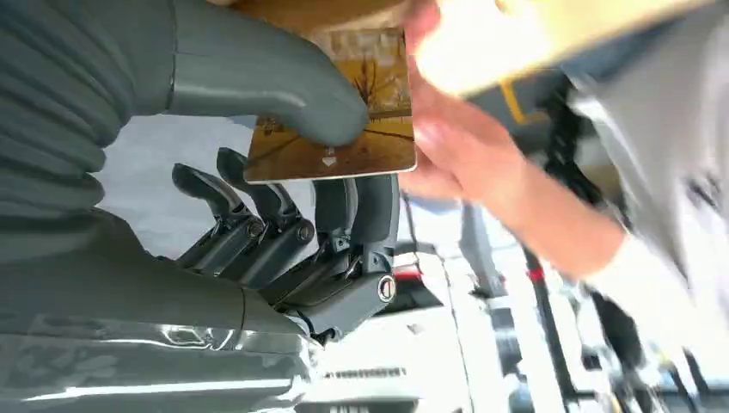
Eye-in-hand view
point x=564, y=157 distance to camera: 6.2 feet
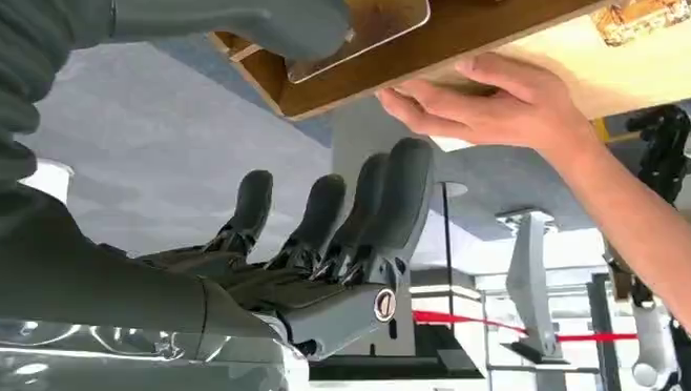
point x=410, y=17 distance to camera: 0.4 feet
